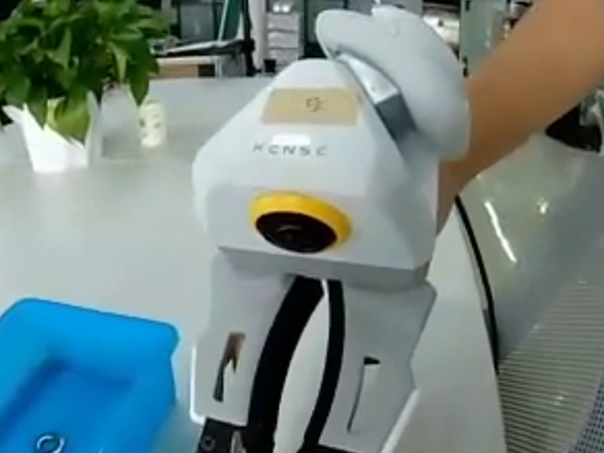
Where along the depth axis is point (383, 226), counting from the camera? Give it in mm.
118 mm.
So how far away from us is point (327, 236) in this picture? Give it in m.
0.117 m.
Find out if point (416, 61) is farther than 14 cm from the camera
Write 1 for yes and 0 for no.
0
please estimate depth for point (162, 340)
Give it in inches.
8.9 in.
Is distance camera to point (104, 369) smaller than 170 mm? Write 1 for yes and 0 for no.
0
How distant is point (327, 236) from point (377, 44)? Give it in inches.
2.2 in.
